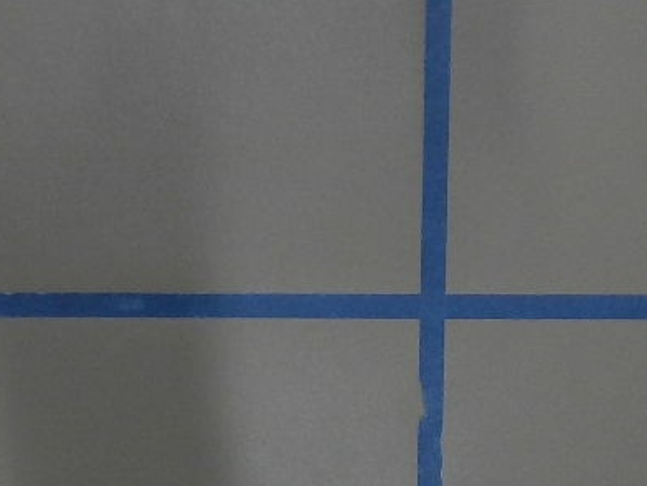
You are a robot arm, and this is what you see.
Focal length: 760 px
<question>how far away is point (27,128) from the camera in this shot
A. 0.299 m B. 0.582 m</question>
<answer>A.</answer>
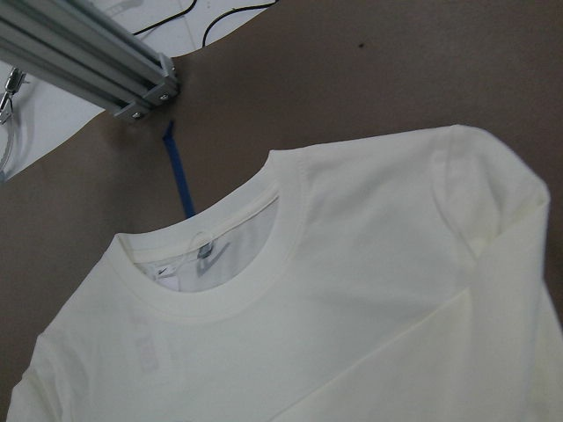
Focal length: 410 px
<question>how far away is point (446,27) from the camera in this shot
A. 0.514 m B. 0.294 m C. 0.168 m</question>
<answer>B.</answer>
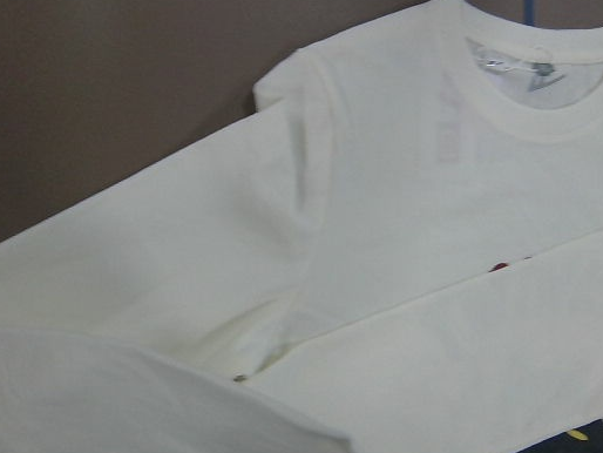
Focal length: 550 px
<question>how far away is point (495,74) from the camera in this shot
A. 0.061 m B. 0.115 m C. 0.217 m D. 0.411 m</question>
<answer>D.</answer>
